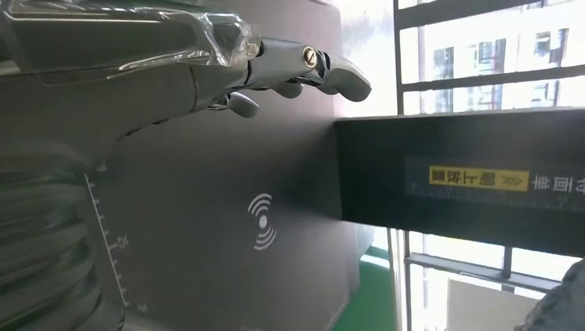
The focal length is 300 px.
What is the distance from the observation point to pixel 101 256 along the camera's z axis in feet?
0.539

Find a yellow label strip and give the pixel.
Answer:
(479, 178)
